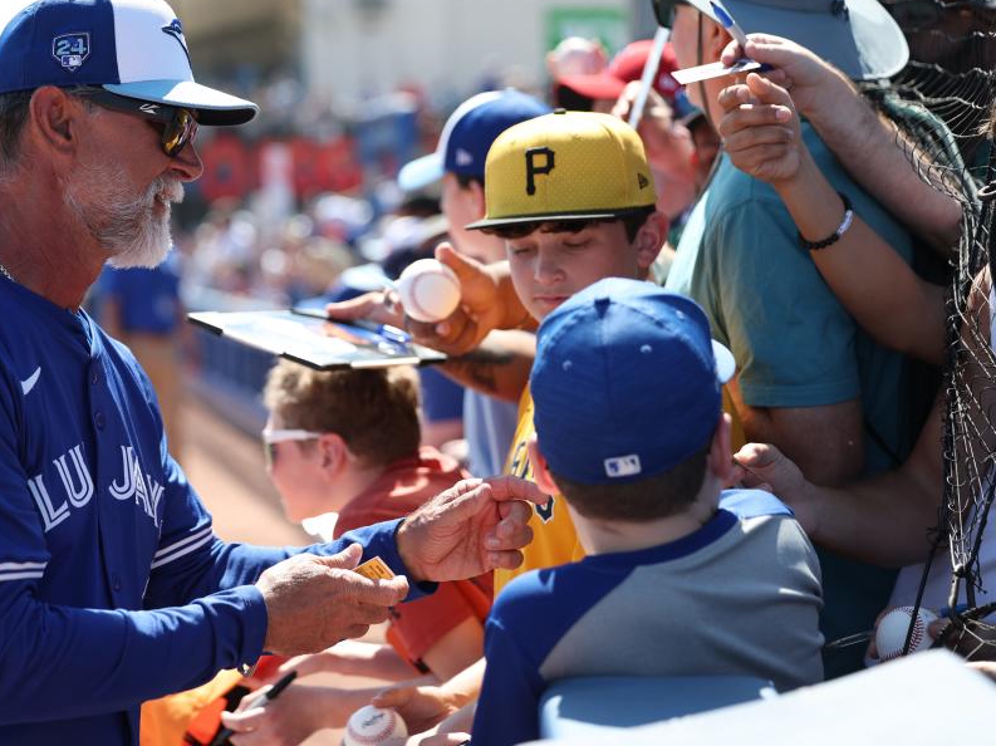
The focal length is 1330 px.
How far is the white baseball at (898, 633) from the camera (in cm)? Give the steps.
Endpoints: (873, 640), (934, 640)
Actual size ≈ 11.1 cm
Size in the image = 934 - 873 = 61 px
Distance = focal length · actual size / size in the image = 1330 · 11.1 / 61 = 242.0 cm
